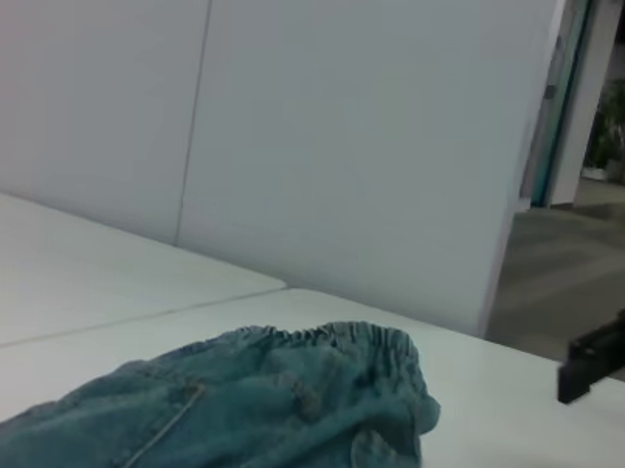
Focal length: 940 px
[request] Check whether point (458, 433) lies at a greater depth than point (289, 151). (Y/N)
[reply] N
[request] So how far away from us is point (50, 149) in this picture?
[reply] 1218 mm
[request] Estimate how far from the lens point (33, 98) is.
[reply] 1223 mm
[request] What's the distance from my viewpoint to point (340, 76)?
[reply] 1021 mm
